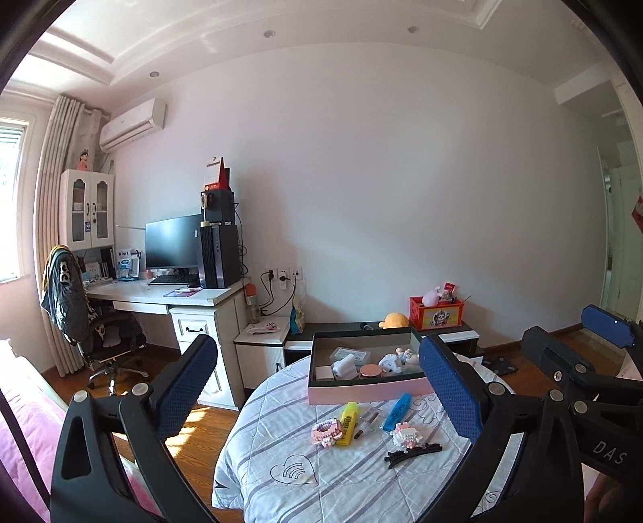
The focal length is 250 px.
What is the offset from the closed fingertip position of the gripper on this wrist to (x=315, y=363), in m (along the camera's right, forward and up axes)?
(-0.002, 0.445, -0.206)

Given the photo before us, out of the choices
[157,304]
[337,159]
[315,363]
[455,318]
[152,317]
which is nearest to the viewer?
[315,363]

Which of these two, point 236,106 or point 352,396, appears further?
point 236,106

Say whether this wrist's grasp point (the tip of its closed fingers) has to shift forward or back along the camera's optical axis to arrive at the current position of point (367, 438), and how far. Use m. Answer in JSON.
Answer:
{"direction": "forward", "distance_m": 0.198}

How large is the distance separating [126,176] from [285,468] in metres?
2.514

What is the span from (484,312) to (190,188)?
246.4cm

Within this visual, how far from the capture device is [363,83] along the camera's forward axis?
1448 mm

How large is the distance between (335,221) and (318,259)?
27.5 centimetres

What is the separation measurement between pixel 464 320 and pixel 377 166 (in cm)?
128.8

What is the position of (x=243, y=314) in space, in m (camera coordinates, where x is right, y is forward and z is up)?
(-0.467, 1.526, -0.314)

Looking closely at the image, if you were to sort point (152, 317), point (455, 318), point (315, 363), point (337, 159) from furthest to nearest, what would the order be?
1. point (152, 317)
2. point (337, 159)
3. point (455, 318)
4. point (315, 363)

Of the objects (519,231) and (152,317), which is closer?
(519,231)

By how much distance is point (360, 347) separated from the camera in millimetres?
652

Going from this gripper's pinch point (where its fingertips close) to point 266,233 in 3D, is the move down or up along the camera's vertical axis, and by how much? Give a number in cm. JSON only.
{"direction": "up", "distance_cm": 24.7}

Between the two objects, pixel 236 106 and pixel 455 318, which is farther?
pixel 236 106

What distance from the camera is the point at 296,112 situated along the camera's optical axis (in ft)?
4.996

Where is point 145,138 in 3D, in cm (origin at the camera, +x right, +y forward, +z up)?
(-155.7, 163.9, 115.2)

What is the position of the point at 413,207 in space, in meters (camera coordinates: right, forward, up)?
(0.649, 1.540, 0.386)

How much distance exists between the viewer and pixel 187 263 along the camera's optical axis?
154.1cm

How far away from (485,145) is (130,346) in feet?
9.911

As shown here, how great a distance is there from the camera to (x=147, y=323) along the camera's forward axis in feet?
6.157

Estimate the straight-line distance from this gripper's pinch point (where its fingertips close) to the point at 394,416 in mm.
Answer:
357

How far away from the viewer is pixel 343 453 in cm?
30.1

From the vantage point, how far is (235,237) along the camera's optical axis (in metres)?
1.522

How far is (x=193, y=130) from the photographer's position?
62.82 inches

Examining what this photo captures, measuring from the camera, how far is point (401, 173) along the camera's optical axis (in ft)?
4.986

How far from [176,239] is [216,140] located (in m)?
0.795
